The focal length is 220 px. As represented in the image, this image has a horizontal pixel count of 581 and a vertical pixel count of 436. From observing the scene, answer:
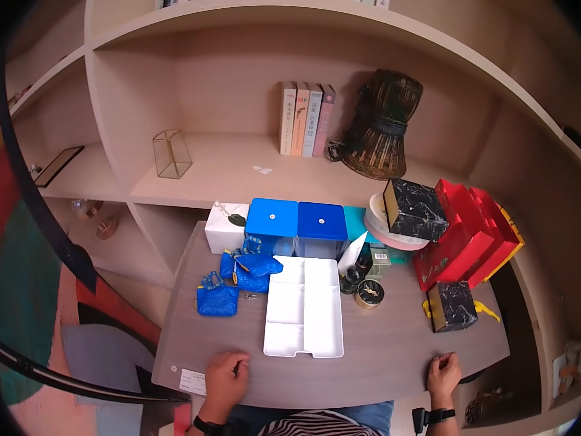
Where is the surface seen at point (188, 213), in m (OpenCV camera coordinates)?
(-0.356, -0.016, 0.724)

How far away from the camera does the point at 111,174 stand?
1.821 feet

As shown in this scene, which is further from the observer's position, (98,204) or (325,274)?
(98,204)

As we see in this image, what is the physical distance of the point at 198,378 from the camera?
0.353 m

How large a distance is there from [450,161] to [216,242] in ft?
3.706

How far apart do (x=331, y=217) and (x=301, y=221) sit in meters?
0.077

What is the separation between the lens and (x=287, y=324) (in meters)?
0.458

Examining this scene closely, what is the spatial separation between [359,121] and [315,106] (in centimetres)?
18.4

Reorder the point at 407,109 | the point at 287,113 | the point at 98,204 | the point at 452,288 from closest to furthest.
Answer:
the point at 452,288 → the point at 407,109 → the point at 287,113 → the point at 98,204

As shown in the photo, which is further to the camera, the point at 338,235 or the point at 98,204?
the point at 98,204

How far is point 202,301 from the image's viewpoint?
464 millimetres

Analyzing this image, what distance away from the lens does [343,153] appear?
2.743 ft

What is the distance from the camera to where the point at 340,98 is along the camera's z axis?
2.656 feet

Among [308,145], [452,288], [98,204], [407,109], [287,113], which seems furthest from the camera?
[98,204]

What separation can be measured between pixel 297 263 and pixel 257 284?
12.3cm

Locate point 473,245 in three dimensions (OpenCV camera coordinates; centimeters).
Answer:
(40.6, 5.7, 37.1)

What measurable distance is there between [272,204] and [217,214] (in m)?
0.141

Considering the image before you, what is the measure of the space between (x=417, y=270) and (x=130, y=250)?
1492 millimetres

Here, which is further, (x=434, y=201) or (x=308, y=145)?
(x=308, y=145)

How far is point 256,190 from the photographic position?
0.696 meters

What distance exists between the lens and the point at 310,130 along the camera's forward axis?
30.31 inches

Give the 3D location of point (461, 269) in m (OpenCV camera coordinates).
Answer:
(0.440, 0.130, 0.440)

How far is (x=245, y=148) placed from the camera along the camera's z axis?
2.817 feet
